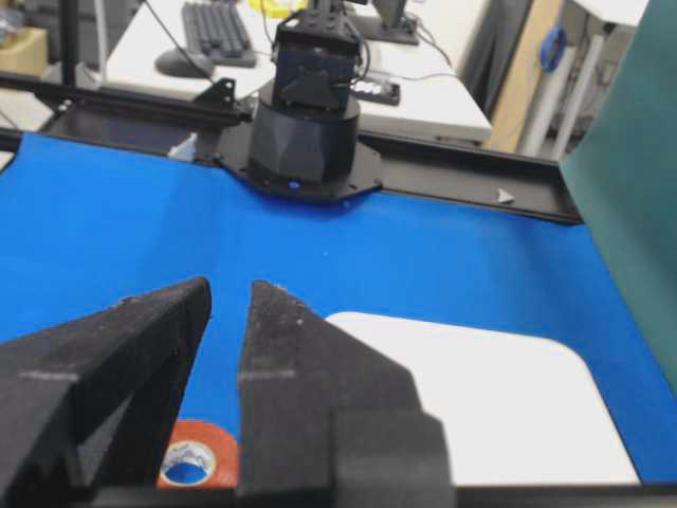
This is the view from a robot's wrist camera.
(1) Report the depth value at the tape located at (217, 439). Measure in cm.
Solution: 42.7 centimetres
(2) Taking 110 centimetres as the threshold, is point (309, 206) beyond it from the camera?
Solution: no
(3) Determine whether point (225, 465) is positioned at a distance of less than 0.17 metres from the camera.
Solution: no
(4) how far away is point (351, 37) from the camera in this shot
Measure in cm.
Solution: 71.0 centimetres
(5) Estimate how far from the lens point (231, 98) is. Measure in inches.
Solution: 36.2 inches
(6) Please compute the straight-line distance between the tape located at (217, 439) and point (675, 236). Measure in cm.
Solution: 45.1 centimetres
